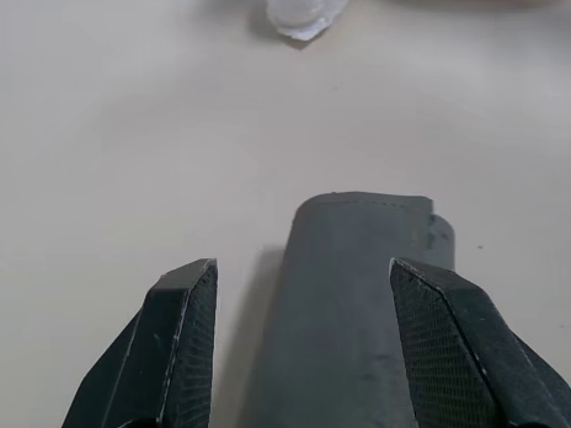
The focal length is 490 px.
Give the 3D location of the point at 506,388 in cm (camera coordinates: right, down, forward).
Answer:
(2.8, 2.2, 6.2)

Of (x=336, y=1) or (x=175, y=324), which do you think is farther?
(x=336, y=1)

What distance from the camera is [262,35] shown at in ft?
1.068

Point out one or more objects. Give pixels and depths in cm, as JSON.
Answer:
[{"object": "case", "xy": [358, 342], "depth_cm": 14.3}]

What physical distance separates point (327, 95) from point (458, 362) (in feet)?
0.733

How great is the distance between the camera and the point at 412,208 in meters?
0.177

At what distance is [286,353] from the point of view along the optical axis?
143 mm

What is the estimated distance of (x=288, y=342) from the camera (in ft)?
0.477

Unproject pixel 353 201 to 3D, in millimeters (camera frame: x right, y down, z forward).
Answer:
(25, -5, 180)

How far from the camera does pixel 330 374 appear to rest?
0.136 metres

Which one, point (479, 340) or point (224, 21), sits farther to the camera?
point (224, 21)

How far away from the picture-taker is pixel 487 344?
68 millimetres

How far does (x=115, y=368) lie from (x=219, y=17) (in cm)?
32.4

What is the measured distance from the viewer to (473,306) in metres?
0.075

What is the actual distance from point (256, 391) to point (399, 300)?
0.174ft

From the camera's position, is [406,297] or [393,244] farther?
[393,244]

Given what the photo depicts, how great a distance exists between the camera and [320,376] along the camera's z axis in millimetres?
136
